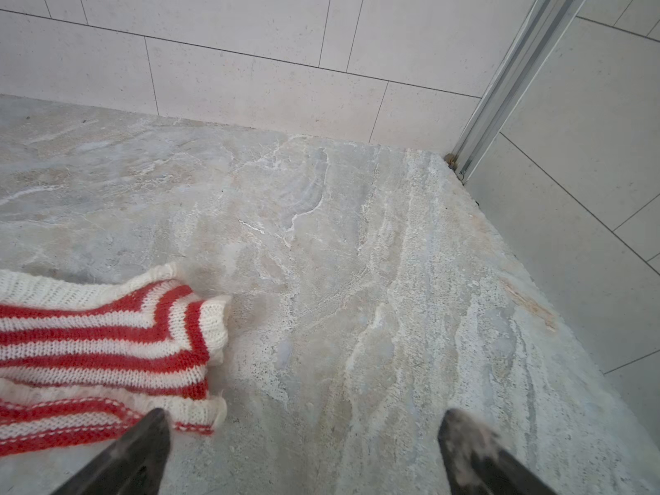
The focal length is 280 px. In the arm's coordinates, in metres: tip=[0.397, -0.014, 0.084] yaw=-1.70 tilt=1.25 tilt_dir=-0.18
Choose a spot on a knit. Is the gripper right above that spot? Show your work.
Knit: at (48, 361)
Where the gripper would land: (276, 473)
Offset right in the picture ≈ -0.132 m
Offset up in the picture ≈ 0.046 m
Picture right, in the arm's axes = (cos(yaw), sin(yaw)) = (cos(-1.70), sin(-1.70)) = (-0.129, -0.992)
Picture up, in the arm's axes = (-sin(yaw), cos(yaw)) = (0.992, -0.129)
Move = offset right · picture right + offset up · picture up = -0.132 · (-0.129, -0.992) + 0.046 · (0.992, -0.129) = (0.063, 0.125) m
Goal = tip + move = (0.397, -0.014) + (0.063, 0.125) = (0.460, 0.111) m
Distance to move = √(0.063² + 0.125²) = 0.140 m
Lined up (within 0.02 m)? 0.140 ≥ 0.02, so no
